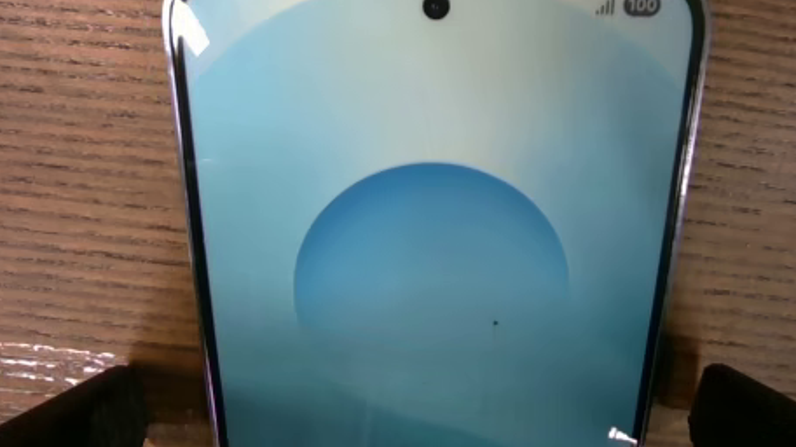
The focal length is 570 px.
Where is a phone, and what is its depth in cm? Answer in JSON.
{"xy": [435, 112], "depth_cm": 8.1}
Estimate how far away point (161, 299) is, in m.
0.095
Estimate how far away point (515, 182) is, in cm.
8.4
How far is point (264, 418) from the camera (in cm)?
9.6
